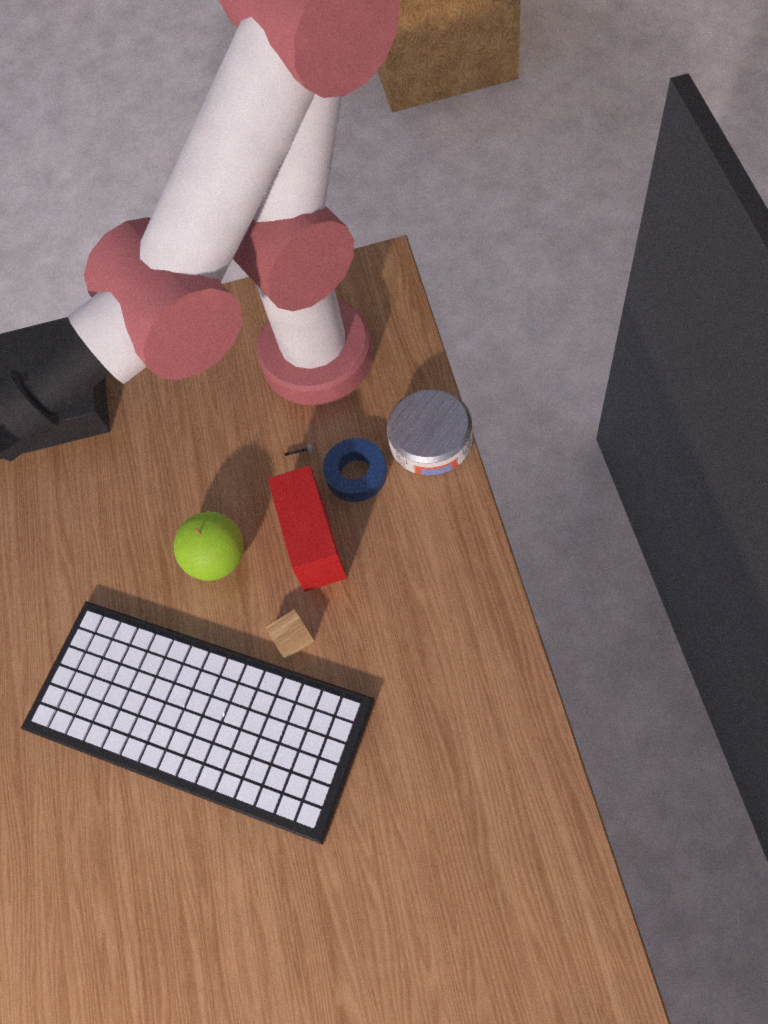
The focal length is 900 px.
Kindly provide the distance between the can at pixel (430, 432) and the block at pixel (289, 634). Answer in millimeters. About 240 millimeters
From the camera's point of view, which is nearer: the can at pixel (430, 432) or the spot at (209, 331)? The spot at (209, 331)
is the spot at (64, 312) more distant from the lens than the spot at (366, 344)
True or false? True
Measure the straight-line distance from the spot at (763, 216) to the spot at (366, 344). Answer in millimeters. About 403 millimeters
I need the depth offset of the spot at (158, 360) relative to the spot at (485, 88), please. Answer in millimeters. About -1312 millimeters
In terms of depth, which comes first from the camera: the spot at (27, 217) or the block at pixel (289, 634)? The block at pixel (289, 634)
